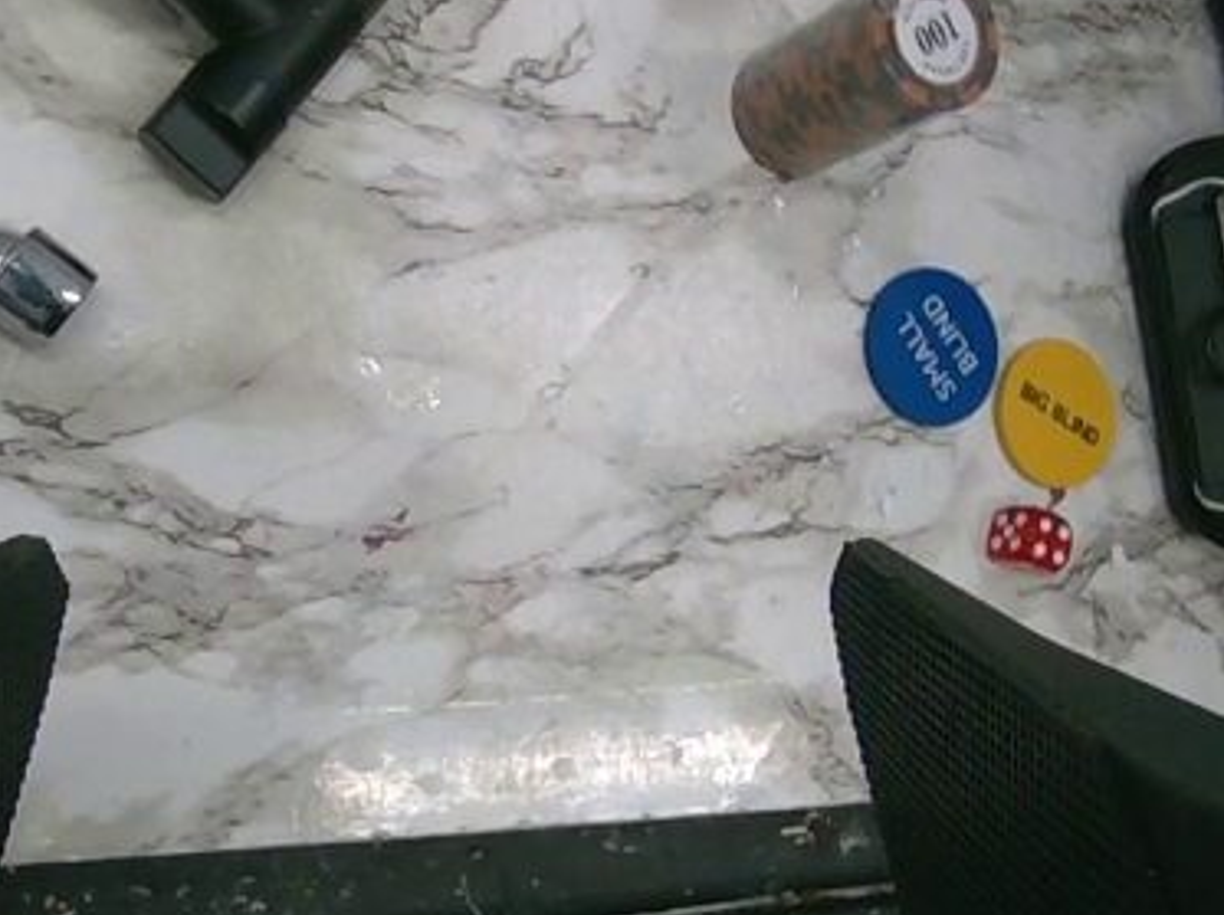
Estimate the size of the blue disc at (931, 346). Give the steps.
True size ≈ 4.7 cm
Edges: (931, 270), (931, 424)
Apparent size = 424 - 270 = 154 px
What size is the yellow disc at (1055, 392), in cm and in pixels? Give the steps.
True size ≈ 4.7 cm
Edges: (1055, 339), (1055, 487)
Apparent size = 487 - 339 = 148 px
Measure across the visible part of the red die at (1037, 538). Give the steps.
True size ≈ 2.4 cm
Edges: (988, 530), (1072, 544)
Apparent size = sqrt((1072 - 988)^2 + (544 - 530)^2) = 85 px
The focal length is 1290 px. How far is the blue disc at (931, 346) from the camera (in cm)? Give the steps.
Distance = focal length * true size / apparent size = 1290 * 4.7 / 154 = 39.4 cm
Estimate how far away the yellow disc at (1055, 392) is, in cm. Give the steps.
Distance = focal length * true size / apparent size = 1290 * 4.7 / 148 = 41.0 cm
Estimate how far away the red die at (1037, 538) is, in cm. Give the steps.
Distance = focal length * true size / apparent size = 1290 * 2.4 / 85 = 36.4 cm
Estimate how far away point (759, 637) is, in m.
0.365
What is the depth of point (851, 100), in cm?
32.9
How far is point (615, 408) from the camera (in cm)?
35.3
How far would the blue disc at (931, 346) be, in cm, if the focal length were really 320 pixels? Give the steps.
Distance = focal length * true size / apparent size = 320 * 4.7 / 154 = 9.8 cm
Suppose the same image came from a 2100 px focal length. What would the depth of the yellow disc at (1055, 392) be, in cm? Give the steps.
Distance = focal length * true size / apparent size = 2100 * 4.7 / 148 = 66.7 cm
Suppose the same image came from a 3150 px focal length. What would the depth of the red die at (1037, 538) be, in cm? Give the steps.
Distance = focal length * true size / apparent size = 3150 * 2.4 / 85 = 88.9 cm
